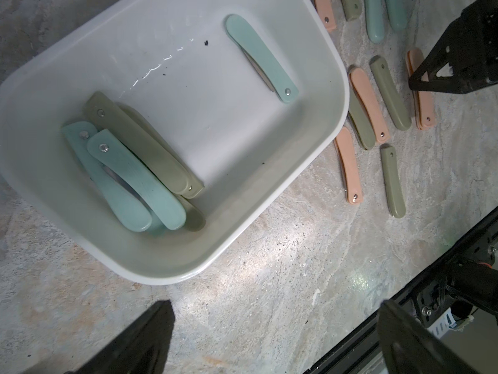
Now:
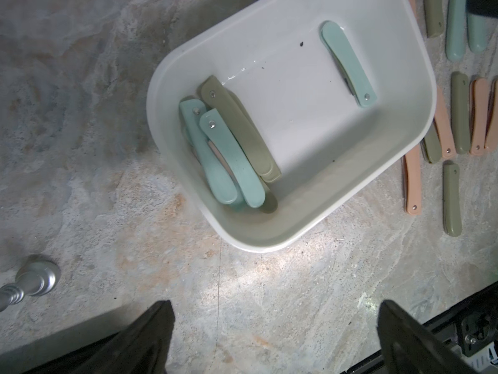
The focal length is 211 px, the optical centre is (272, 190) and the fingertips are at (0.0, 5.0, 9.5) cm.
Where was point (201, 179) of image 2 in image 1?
[105, 209]
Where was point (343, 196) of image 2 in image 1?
[267, 198]
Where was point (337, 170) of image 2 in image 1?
[266, 172]
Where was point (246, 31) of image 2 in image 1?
[116, 38]
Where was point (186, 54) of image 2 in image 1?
[37, 73]
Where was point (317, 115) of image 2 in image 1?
[236, 118]
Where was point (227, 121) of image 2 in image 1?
[125, 141]
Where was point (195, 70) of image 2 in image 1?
[69, 89]
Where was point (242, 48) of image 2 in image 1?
[124, 56]
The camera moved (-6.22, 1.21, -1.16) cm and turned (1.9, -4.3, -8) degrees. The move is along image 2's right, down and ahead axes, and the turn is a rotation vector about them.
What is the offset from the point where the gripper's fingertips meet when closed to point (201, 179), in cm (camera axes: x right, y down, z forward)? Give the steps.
Same point in image 1: (105, 209)
Lens distortion: small
Without the rotation = (105, 209) rotated by (-1.9, 4.3, 8) degrees = (128, 194)
Disparity in x = 128 - 201 = -73 px
Pixels from centre = 128 - 272 = -144 px
Depth = (focal length * move right - pixels from centre * move ahead) / disparity = (211 * (-6.22) - (-144) * (-1.16)) / (-73) = (-1312.42 - 167.04) / (-73) = -1479.46 / (-73) = 20.3 cm
Right of the camera = (x - centre x) * depth / focal length = (201 - 272) * 20.3 / 211 = -6.8 cm
Down from the camera = (y - centre y) * depth / focal length = (179 - 190) * 20.3 / 211 = -1.1 cm
Offset = (right, down, depth) - fingertips = (-6.8, -1.1, 20.3) - (0.0, 5.0, 9.5) = (-6.8, -6.1, 10.8) cm
Is that point where the fingertips would close? no
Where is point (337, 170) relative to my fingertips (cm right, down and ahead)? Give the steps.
Same point in image 1: (266, 172)
Lens distortion: small
Without the rotation = (266, 172) rotated by (-1.9, 4.3, 8) degrees = (284, 179)
Disparity in x = 284 - 337 = -53 px
Pixels from centre = 284 - 272 = 12 px
Depth = (focal length * move right - pixels from centre * move ahead) / disparity = (211 * (-6.22) - 12 * (-1.16)) / (-53) = (-1312.42 - (-13.92)) / (-53) = -1298.5 / (-53) = 24.5 cm
Right of the camera = (x - centre x) * depth / focal length = (337 - 272) * 24.5 / 211 = 7.5 cm
Down from the camera = (y - centre y) * depth / focal length = (170 - 190) * 24.5 / 211 = -2.3 cm
Offset = (right, down, depth) - fingertips = (7.5, -2.3, 24.5) - (0.0, 5.0, 9.5) = (7.5, -7.3, 15.0) cm
Is that point where the fingertips would close? no
